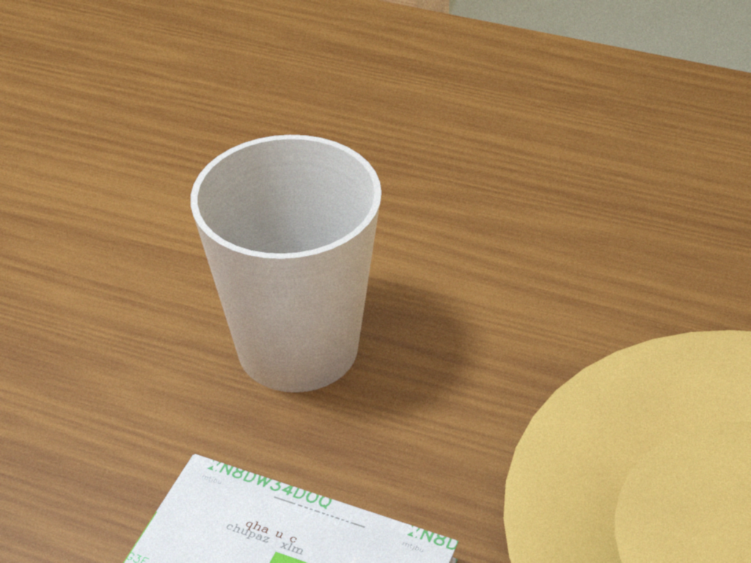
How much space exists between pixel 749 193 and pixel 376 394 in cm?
26.1

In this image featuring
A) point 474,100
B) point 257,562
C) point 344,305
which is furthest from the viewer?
point 474,100

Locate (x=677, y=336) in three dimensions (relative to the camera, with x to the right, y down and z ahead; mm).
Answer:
(151, 28, 690)

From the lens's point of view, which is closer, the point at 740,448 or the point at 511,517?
the point at 511,517

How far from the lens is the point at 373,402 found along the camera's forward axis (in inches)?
26.83

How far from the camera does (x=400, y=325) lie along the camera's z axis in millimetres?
719

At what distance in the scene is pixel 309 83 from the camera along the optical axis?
34.45 inches

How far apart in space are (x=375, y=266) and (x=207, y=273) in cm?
9.1

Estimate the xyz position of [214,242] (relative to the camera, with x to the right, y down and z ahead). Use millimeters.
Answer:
(-72, -18, 616)

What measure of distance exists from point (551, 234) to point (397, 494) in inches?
7.84

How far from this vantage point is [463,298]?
733 millimetres

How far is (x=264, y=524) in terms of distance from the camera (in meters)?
0.611

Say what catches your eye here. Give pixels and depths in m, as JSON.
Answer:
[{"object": "cup", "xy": [291, 293], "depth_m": 0.625}]

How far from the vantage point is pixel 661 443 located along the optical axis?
0.655m

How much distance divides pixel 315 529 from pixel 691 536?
6.60 inches

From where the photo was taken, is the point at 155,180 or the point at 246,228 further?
the point at 155,180

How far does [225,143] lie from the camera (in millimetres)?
832

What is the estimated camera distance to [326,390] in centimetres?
68.7
